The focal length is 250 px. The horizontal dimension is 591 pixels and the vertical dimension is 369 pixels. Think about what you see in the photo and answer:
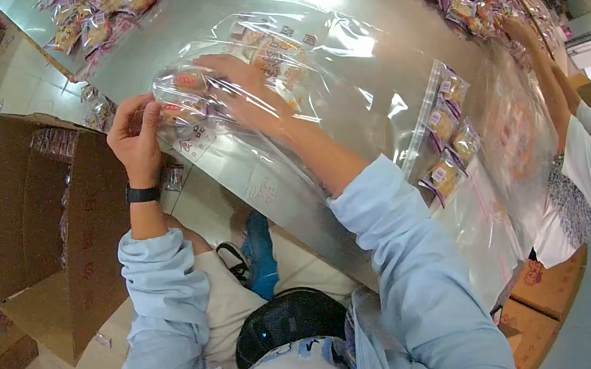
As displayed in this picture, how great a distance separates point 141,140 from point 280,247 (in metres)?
0.307

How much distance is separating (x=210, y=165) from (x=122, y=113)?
15.1cm

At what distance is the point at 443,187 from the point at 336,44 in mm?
318

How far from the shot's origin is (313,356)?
266 mm

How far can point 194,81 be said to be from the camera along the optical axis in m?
0.289

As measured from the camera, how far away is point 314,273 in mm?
435

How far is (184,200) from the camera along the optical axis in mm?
932

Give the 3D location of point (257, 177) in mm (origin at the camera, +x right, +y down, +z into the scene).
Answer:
(-57, -11, 370)

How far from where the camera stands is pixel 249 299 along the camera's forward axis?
44.0 centimetres

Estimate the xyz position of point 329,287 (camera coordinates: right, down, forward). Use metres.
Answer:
(0.066, 0.191, 0.438)

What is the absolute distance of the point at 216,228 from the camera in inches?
38.21

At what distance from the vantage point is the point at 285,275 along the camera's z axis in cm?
45.8

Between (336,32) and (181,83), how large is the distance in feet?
0.923

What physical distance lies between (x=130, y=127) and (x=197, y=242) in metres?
0.259

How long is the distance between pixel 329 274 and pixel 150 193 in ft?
1.085

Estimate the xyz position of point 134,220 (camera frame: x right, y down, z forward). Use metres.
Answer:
(-0.232, 0.049, 0.305)

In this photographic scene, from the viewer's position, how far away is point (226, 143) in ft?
1.170

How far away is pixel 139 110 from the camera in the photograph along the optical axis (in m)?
0.260
